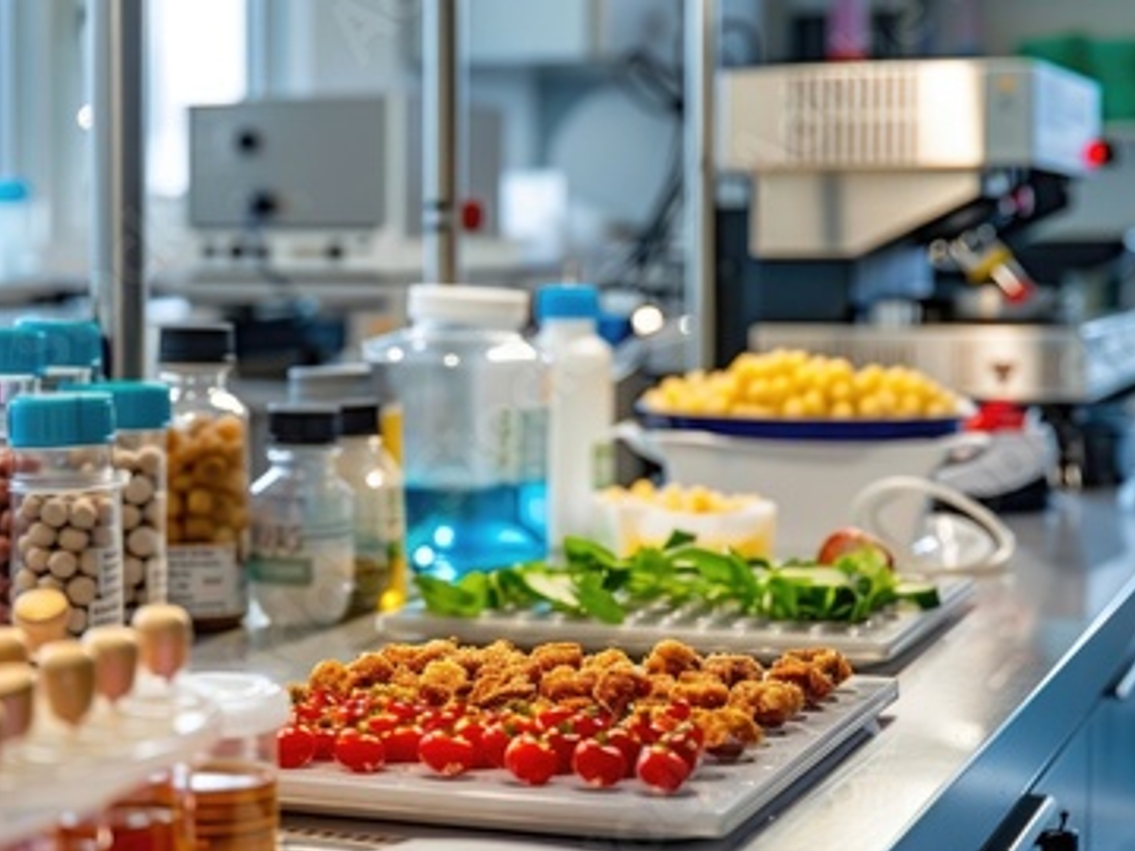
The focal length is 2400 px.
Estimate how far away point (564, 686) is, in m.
1.20
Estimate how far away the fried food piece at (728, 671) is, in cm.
127.0
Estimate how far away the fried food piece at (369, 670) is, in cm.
125.8
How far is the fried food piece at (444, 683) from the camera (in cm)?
123.2
